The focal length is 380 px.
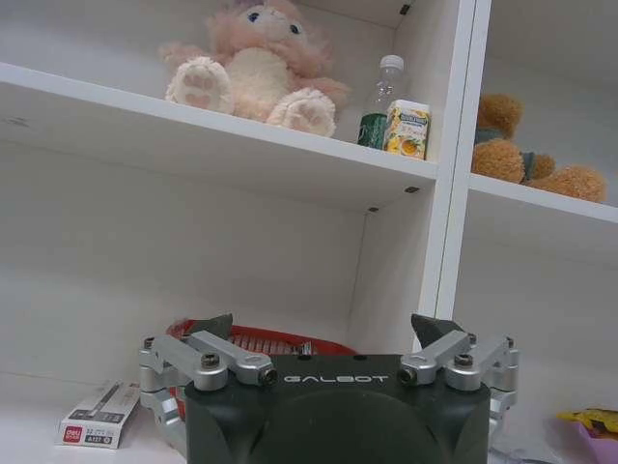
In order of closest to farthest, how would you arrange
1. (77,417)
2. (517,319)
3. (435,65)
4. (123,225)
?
(77,417)
(435,65)
(123,225)
(517,319)

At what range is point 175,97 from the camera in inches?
15.21

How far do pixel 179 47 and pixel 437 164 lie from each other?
350 millimetres

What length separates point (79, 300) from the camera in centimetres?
55.2

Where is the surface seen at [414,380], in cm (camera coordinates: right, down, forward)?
(3.5, 4.6, 11.9)

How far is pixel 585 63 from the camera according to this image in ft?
2.200

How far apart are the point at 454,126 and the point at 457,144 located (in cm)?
2.0

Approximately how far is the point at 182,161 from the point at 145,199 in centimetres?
11.9

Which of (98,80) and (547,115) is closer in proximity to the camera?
(98,80)

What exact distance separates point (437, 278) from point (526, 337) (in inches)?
15.40

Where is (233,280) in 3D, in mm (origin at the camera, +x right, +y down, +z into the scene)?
(-110, 71, 587)

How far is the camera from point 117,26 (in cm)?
59.8

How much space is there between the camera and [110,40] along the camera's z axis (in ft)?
1.951

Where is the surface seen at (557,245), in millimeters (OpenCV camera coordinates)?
(398, 16, 590)

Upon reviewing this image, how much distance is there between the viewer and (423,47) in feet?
1.692

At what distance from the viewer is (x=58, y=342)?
542 millimetres

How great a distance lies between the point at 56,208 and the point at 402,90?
0.530 m

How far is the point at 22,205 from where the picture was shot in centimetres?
55.3

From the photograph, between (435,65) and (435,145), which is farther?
(435,65)

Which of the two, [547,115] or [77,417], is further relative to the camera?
[547,115]

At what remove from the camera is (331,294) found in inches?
23.88

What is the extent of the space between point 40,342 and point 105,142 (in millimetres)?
307

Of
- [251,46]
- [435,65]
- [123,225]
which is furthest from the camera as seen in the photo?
[123,225]
